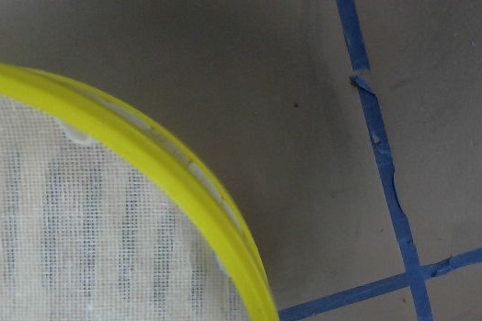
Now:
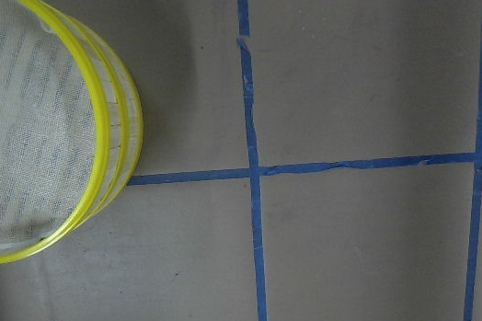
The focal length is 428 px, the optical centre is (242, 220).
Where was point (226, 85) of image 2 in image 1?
[347, 153]
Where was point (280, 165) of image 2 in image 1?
[454, 255]
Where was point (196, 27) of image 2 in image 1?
[281, 75]
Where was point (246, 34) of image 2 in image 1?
[365, 67]
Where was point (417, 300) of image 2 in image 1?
out of view
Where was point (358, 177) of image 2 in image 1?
out of view
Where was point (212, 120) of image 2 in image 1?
[333, 213]
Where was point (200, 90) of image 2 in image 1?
[307, 172]
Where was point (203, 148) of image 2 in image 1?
[328, 260]
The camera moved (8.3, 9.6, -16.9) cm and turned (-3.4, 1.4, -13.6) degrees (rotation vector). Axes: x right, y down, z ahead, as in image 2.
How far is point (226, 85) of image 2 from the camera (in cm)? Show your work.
Match in image 1: (347, 153)
Lens distortion: small
Corrected for the turn = (347, 153) rotated by (3.4, -1.4, 13.6) degrees = (353, 153)
Parallax in x = 353 - 226 = 127 px
Pixels from centre = 353 - 242 = 111 px
Depth = (focal length * move right - pixels from centre * move ahead) / parallax = (428 * 8.3 - 111 * (-16.9)) / 127 = (3552.4 - (-1875.9)) / 127 = 5428.3 / 127 = 42.7 cm
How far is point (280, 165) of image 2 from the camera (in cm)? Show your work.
Match in image 1: (454, 255)
Lens distortion: small
Corrected for the turn = (454, 255) rotated by (3.4, -1.4, 13.6) degrees = (429, 276)
Parallax in x = 429 - 280 = 149 px
Pixels from centre = 429 - 242 = 187 px
Depth = (focal length * move right - pixels from centre * move ahead) / parallax = (428 * 8.3 - 187 * (-16.9)) / 149 = (3552.4 - (-3160.3)) / 149 = 6712.7 / 149 = 45.1 cm
